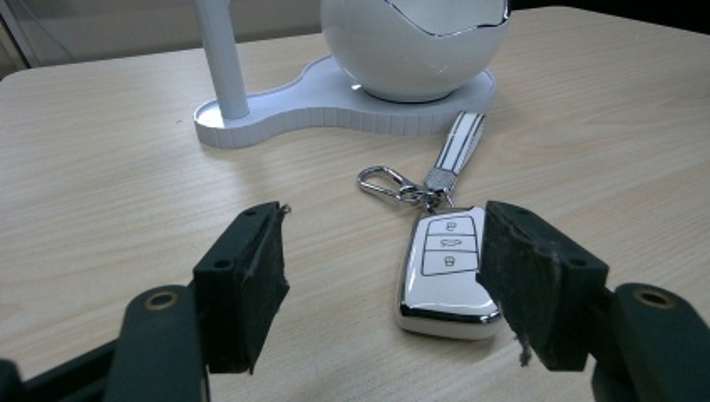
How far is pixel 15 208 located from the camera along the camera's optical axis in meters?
0.199

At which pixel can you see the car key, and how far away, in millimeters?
(449, 272), 145 millimeters

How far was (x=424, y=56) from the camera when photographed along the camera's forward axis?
0.225 meters

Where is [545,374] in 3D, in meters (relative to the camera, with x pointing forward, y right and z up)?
(0.129, 0.068, -0.062)

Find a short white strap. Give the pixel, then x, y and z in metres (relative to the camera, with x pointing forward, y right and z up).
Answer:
(463, 143), at (0.224, 0.066, 0.036)

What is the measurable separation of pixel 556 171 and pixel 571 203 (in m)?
0.032

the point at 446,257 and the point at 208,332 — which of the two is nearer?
the point at 208,332

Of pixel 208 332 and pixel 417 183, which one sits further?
pixel 417 183

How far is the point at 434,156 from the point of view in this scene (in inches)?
9.46

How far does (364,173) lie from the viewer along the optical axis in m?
0.221

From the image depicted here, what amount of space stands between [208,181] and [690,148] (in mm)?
320

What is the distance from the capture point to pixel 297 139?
25.9 cm

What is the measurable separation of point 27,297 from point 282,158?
14.3 cm

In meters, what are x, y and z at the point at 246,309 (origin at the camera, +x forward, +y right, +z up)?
(0.071, -0.021, -0.021)

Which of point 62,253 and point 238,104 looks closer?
point 62,253

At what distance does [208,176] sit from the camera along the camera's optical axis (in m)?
0.224

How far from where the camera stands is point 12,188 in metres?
0.214

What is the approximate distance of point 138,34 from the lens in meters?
1.229

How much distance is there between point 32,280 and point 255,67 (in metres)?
0.280
